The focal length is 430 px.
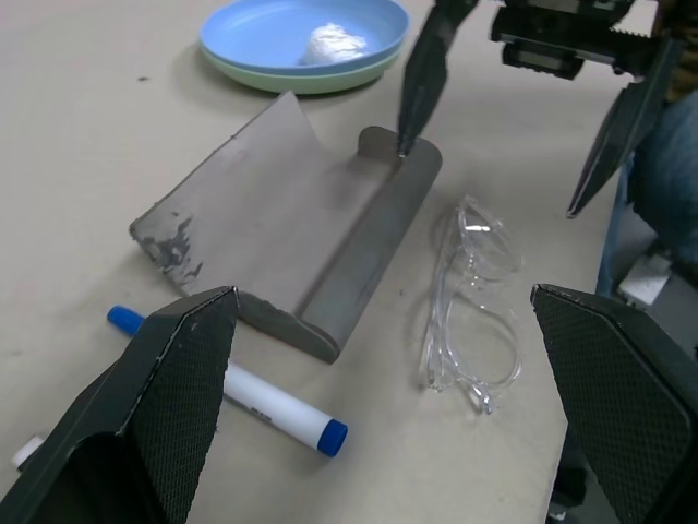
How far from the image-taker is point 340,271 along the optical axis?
19.6 cm

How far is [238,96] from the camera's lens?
1.156 ft

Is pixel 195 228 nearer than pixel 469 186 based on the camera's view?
Yes

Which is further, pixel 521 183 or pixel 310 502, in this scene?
pixel 521 183

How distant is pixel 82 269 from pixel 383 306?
162 millimetres

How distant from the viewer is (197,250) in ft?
0.73

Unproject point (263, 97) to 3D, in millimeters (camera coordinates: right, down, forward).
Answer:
(-73, -139, 352)

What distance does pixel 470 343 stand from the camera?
206 mm

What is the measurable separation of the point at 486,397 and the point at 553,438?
0.099 ft

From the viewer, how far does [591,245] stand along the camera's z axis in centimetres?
25.2

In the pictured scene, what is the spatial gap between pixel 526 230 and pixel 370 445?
159 mm

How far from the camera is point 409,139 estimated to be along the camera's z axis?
0.628 feet

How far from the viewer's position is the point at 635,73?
0.18 metres

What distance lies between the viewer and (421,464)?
169 millimetres

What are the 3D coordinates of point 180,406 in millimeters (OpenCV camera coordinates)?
(-28, 23, 71)

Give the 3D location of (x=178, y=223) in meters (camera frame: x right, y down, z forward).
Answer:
(-0.088, -0.022, 0.217)

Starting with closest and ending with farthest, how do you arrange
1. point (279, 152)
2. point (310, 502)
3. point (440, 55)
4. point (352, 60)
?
point (310, 502) → point (440, 55) → point (279, 152) → point (352, 60)

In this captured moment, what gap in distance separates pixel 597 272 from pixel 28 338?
11.57 inches

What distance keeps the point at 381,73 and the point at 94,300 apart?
0.942 ft

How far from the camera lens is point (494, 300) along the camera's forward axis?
0.22m

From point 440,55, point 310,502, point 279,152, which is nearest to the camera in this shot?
point 310,502

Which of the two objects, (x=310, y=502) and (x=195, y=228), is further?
(x=195, y=228)
